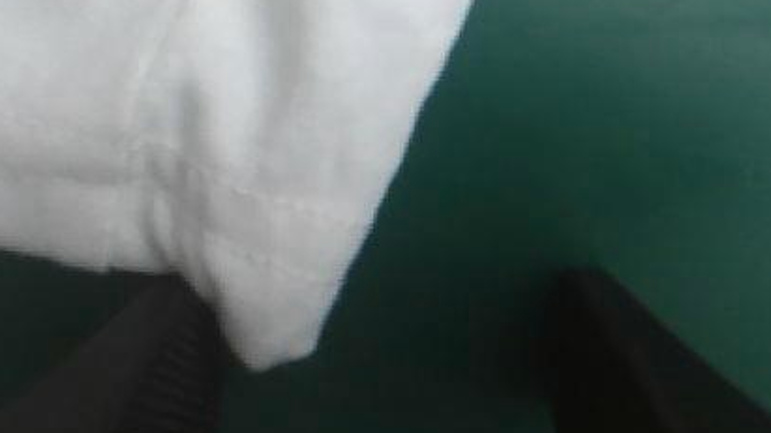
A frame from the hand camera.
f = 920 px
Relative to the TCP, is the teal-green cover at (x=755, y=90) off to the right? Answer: yes
